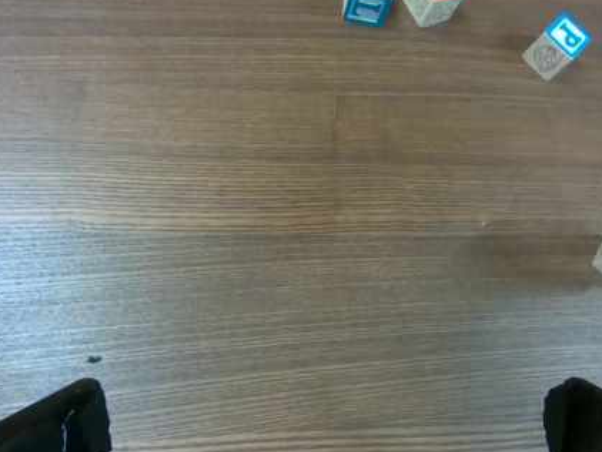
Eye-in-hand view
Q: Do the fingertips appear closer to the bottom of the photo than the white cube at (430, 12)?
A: yes
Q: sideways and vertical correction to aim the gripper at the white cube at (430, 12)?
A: right: 7.0 cm / up: 7.3 cm
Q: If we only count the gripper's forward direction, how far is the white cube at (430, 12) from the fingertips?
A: ~30.8 cm
